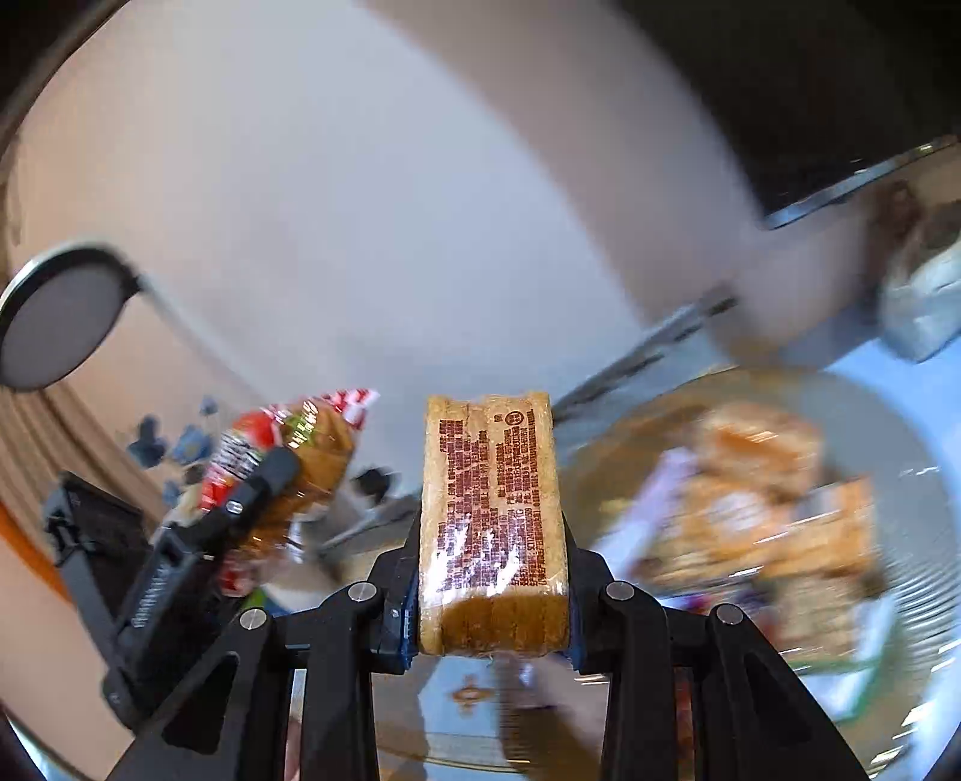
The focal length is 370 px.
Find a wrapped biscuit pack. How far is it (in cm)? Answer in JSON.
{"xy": [493, 517], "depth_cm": 8.5}
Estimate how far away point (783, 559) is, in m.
0.131
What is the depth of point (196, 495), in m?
0.399
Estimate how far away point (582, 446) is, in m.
0.293
